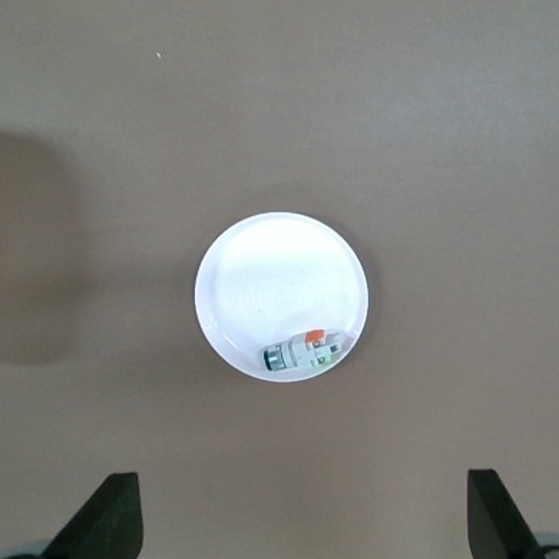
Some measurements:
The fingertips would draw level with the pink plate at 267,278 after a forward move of 43.8 centimeters.
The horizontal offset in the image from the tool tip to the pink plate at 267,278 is 6.5 centimeters to the left.
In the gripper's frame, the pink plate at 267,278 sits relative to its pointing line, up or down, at 0.9 centimeters up.
